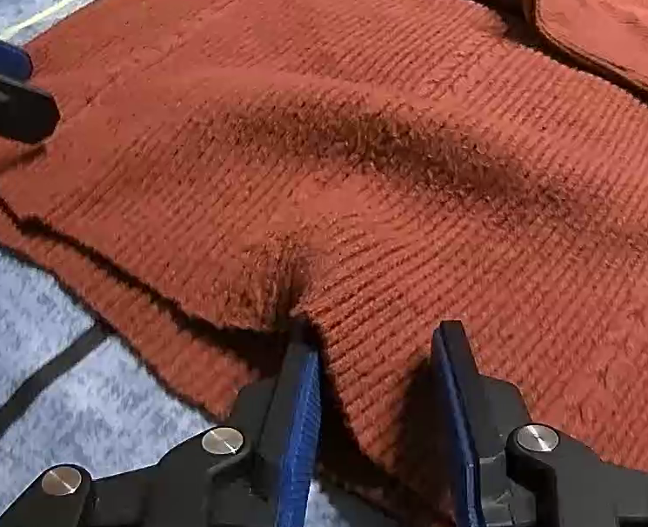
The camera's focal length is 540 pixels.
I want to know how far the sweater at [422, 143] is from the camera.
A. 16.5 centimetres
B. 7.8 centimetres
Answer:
A.
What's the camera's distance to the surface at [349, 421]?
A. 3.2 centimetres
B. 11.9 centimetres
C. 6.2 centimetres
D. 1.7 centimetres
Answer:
B.
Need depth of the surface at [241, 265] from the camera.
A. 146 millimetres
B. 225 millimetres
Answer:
A.
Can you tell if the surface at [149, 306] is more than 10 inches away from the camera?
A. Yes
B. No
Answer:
B.
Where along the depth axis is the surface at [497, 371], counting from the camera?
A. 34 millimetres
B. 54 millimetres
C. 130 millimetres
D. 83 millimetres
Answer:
C.
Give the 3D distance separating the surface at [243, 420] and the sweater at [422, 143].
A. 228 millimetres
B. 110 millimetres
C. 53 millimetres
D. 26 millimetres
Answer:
B.
